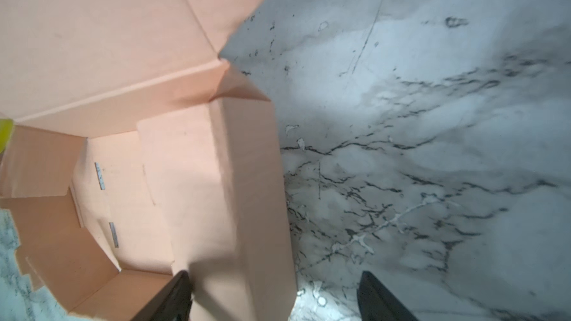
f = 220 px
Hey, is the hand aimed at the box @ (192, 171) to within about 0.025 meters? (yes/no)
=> no
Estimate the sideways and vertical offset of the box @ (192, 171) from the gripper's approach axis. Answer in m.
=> 0.034 to the left, 0.047 up
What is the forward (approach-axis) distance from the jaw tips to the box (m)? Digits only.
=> 0.012
